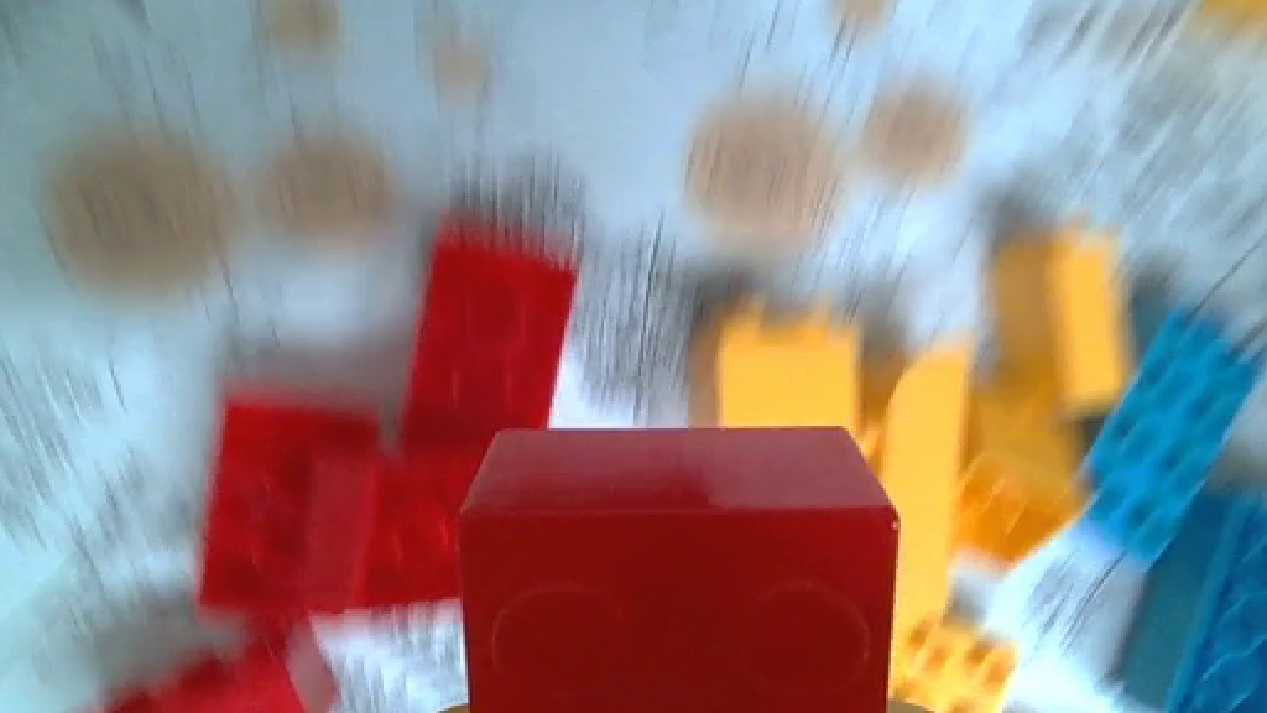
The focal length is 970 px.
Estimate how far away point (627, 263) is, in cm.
23.7
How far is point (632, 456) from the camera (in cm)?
8.1
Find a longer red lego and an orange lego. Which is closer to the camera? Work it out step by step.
Longer red lego: pixel (679, 592), depth ≈ 6.9 cm
Orange lego: pixel (1057, 298), depth ≈ 22.5 cm
Comparison: 6.9 < 22.5
Answer: longer red lego
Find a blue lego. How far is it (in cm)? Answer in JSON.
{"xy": [1218, 625], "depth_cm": 24.5}
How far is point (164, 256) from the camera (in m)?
0.219
